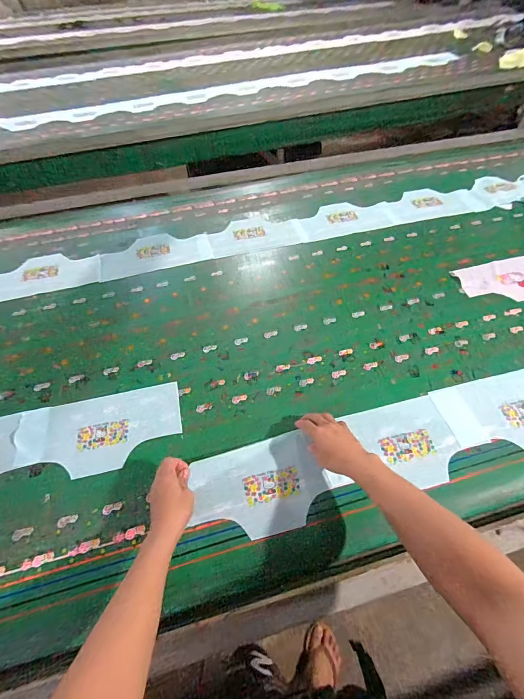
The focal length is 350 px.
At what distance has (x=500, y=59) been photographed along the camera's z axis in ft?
5.738

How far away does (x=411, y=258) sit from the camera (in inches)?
38.77

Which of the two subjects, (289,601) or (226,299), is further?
(226,299)

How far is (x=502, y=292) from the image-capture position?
898 millimetres

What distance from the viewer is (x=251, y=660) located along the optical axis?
0.682 m

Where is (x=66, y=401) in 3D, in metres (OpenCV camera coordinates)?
(-0.426, 0.112, 0.755)

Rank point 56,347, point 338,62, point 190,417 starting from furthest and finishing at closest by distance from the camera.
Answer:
1. point 338,62
2. point 56,347
3. point 190,417

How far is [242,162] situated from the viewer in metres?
1.766

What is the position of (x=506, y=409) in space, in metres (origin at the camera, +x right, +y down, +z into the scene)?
(0.497, 0.122, 0.705)

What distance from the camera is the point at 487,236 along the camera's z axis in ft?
3.321

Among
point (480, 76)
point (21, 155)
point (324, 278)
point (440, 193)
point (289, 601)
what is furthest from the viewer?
point (480, 76)

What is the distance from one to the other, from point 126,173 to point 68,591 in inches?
66.08

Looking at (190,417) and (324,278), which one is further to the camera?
(324,278)

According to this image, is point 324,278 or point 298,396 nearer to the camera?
point 298,396

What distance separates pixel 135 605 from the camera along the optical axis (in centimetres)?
42.3

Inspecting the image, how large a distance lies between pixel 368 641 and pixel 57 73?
3.161 meters

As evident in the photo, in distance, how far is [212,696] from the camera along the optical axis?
592 mm

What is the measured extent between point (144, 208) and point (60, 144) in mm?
667

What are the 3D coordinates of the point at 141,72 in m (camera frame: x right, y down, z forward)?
(-0.684, -1.567, 1.958)

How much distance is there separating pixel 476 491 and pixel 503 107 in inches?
82.28

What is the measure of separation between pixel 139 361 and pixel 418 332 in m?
0.662

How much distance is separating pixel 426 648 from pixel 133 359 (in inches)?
50.36

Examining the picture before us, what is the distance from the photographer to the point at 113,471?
25.92 inches
